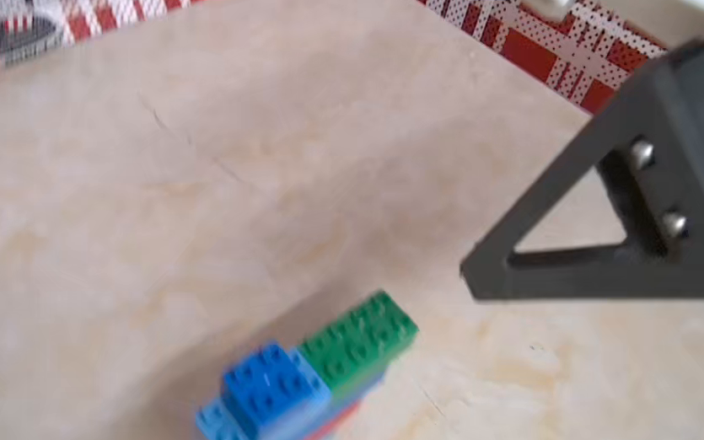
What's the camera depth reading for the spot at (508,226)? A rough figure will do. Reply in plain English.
Around 20 centimetres.

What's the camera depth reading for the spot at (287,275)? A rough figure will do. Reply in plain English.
Around 42 centimetres.

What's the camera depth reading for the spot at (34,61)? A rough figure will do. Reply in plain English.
Around 52 centimetres.

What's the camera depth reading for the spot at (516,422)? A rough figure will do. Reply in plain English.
Around 38 centimetres.

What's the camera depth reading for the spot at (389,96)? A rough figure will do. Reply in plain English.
Around 59 centimetres.

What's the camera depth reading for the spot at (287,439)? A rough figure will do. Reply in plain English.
Around 27 centimetres.

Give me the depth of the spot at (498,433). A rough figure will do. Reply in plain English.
It's 37 centimetres away.

